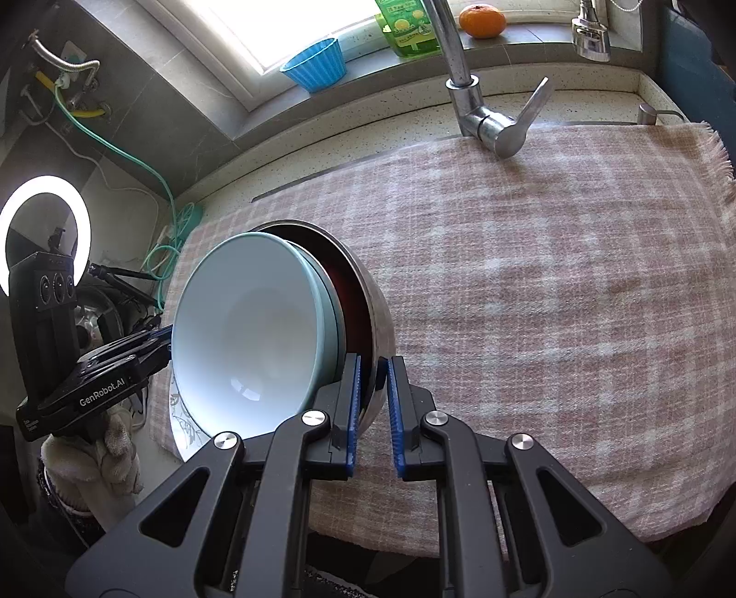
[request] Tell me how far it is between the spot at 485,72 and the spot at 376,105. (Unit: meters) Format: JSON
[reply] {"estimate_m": 0.188}
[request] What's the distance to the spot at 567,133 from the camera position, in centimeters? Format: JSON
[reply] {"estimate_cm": 23.1}
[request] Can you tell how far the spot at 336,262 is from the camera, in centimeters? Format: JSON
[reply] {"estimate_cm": 13.9}
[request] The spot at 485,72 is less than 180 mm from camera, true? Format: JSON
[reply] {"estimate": false}
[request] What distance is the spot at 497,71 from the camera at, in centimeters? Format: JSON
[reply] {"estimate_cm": 29.9}
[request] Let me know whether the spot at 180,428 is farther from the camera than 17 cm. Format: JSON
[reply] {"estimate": true}
